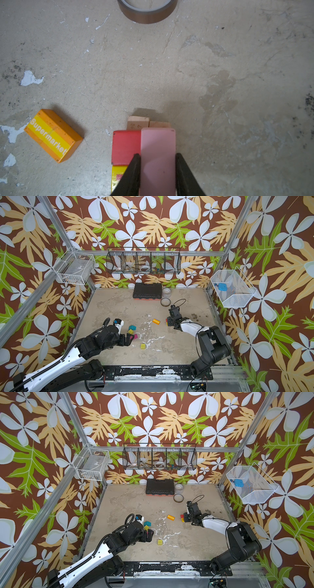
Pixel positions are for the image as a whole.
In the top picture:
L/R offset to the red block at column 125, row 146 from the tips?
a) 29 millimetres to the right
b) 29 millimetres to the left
b) 29 millimetres to the left
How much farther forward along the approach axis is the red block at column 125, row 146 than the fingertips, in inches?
0.5 inches
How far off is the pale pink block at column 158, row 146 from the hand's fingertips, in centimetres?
1.5 centimetres
